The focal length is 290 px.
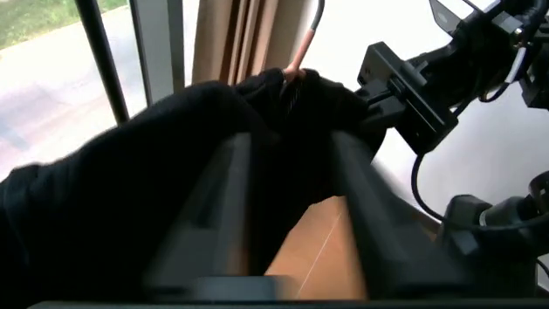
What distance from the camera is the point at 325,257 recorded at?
134.8 cm

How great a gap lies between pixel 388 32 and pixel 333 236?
94.5 centimetres

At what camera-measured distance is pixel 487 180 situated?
1221 mm

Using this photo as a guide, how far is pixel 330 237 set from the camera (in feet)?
4.631

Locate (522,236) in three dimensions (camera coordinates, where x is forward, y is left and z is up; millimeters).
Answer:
(408, -353, -116)

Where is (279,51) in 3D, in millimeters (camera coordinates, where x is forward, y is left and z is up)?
(1339, -22, 485)

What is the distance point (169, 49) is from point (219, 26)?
21.9 centimetres

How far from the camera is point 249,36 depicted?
3.797 ft

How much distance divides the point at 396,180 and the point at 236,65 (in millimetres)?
985

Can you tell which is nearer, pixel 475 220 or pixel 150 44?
pixel 475 220

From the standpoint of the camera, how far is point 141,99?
134.1 cm

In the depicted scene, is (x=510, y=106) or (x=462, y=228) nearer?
(x=462, y=228)

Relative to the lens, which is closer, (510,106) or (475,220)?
(475,220)

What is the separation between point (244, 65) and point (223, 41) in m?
0.154

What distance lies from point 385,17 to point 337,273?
108.7 centimetres

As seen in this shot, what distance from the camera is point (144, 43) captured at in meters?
1.100

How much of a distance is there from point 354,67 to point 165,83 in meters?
0.811

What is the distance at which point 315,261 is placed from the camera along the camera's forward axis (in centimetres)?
132.8

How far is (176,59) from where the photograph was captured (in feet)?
3.691

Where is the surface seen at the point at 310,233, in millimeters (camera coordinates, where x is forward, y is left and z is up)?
(1410, -174, -391)

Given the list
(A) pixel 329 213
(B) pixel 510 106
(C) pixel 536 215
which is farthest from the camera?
(A) pixel 329 213

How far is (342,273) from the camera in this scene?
1.309 m

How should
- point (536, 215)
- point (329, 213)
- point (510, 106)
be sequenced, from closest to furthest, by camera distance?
point (536, 215)
point (510, 106)
point (329, 213)
